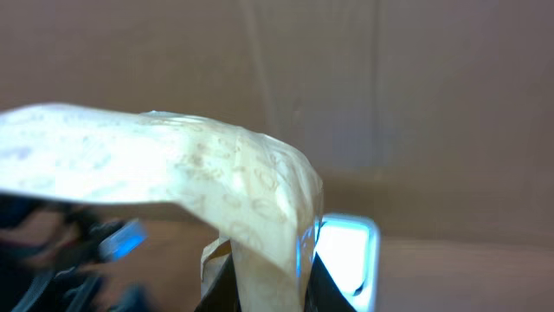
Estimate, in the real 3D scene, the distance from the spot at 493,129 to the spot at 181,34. approx. 15.5in
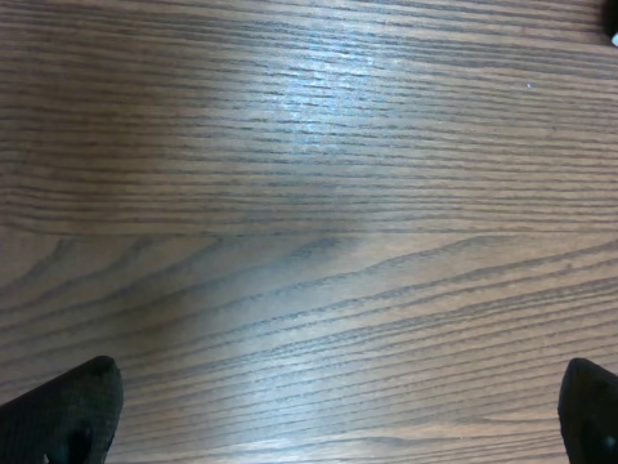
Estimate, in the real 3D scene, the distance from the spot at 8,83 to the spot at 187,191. approx. 2.9in
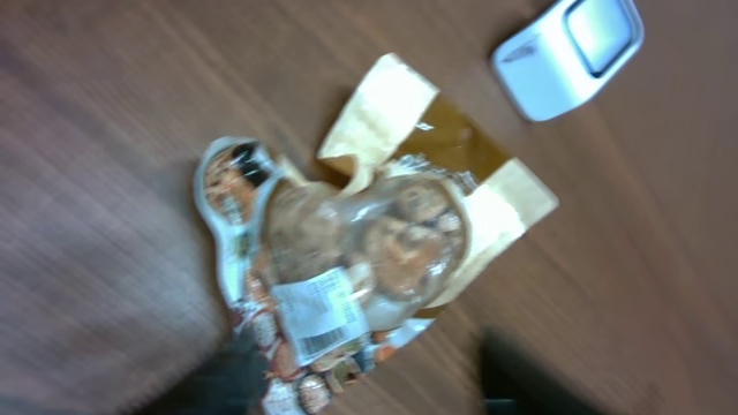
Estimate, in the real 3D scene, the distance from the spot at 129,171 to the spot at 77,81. approx. 1.9in
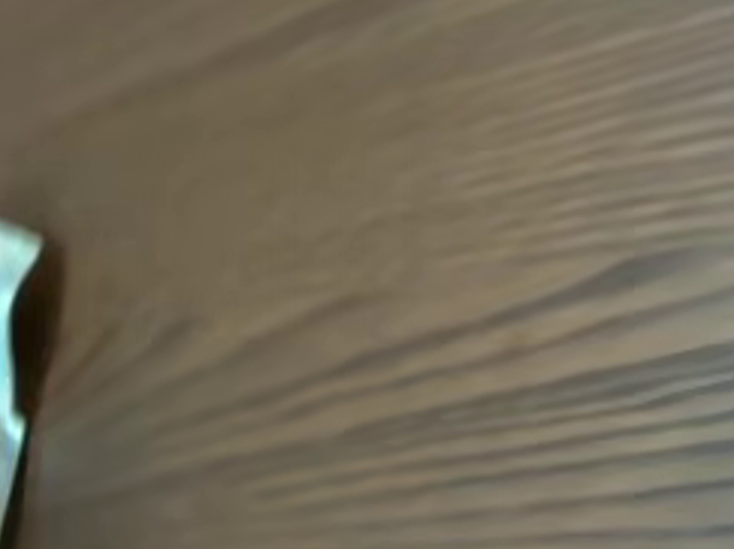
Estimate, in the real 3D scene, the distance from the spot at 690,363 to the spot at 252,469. approx. 6.4in
